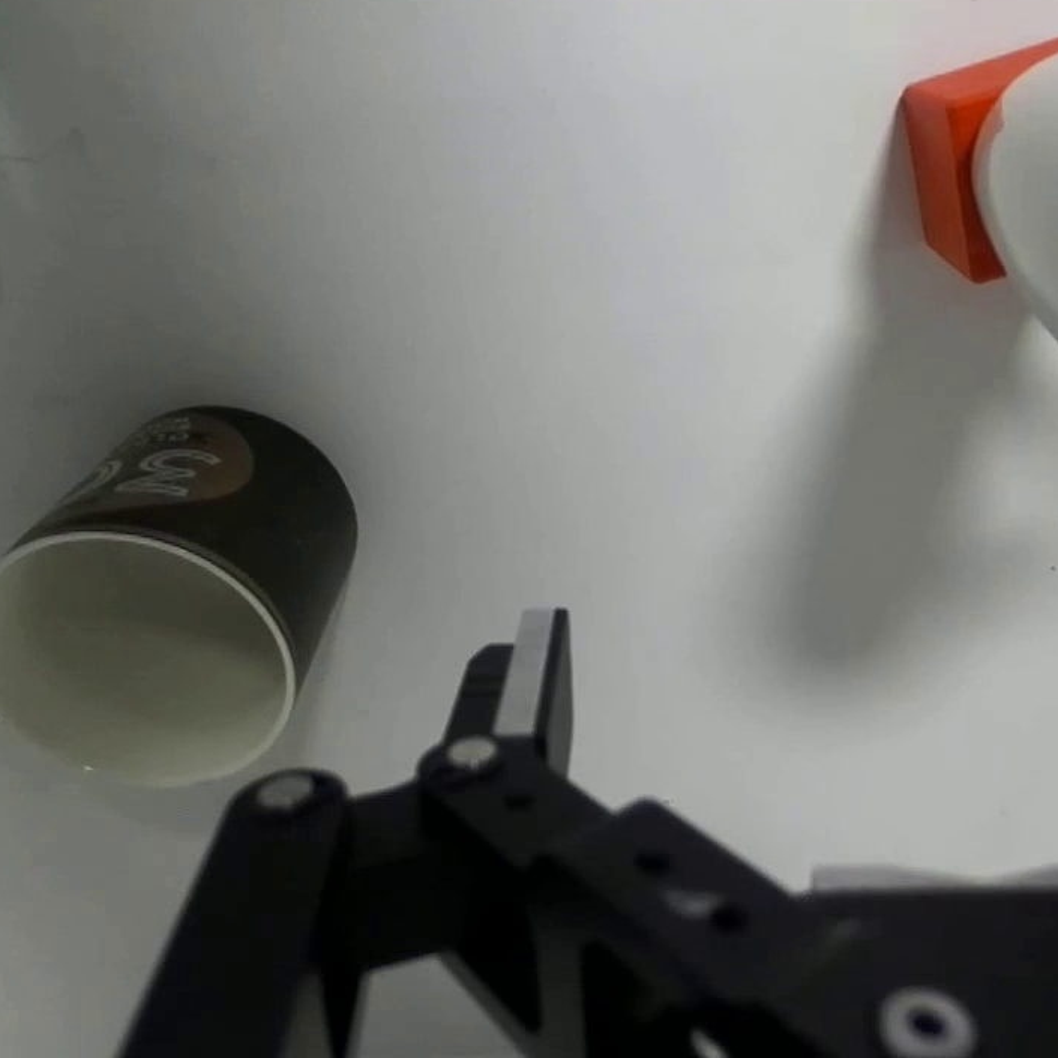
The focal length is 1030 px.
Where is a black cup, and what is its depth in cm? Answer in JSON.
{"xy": [134, 647], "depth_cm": 34.5}
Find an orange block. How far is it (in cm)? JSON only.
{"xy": [953, 99], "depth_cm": 26.2}
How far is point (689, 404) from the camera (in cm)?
35.2
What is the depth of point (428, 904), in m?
0.111
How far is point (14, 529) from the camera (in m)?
0.368
